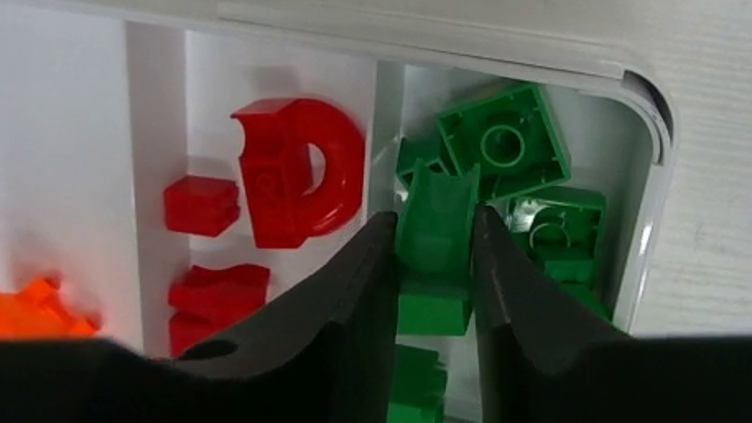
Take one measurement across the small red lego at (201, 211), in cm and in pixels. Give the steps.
Physical span: about 2.1 cm
Edge pixels: (201, 176), (201, 234)
Apparent span = 234 - 176 = 58 px
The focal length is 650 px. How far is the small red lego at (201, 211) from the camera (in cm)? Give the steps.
Distance = focal length * physical span / apparent span = 650 * 2.1 / 58 = 23.5 cm
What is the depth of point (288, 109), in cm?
21.4
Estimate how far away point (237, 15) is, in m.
0.219
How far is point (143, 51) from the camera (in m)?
0.208
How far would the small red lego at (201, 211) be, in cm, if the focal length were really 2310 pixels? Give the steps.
Distance = focal length * physical span / apparent span = 2310 * 2.1 / 58 = 83.6 cm
